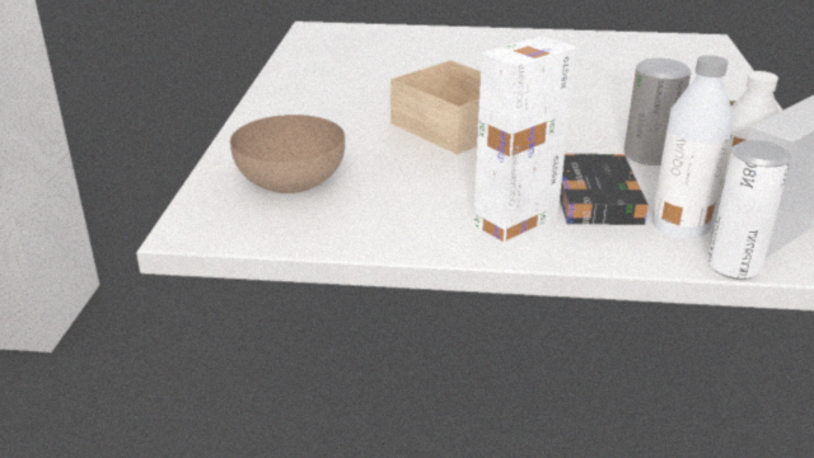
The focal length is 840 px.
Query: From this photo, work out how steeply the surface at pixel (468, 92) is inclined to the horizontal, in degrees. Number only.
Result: 90
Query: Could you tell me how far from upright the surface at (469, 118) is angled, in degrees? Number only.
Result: 0
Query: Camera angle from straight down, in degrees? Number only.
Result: 59
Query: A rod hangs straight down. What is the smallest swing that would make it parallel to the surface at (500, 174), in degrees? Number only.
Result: 0
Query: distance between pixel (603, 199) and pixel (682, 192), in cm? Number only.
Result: 9
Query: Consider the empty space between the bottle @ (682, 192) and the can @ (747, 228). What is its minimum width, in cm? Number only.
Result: 4
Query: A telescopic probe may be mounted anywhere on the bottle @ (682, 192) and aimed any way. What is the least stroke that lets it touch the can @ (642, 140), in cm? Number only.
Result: 11
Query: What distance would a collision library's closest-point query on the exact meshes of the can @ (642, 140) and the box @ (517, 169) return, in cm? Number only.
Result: 18
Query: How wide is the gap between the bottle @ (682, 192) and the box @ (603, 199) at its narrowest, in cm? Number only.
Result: 1
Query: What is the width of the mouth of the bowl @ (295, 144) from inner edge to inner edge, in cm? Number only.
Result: 14
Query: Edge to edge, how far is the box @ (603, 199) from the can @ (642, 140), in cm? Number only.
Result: 4
